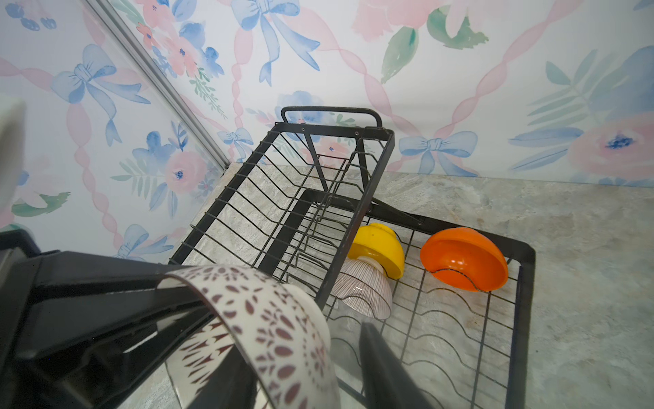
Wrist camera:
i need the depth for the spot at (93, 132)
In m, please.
0.545 metres
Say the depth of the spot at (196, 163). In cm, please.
78.1 centimetres
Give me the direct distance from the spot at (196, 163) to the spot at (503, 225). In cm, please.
84.4 centimetres
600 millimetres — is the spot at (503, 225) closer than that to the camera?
Yes
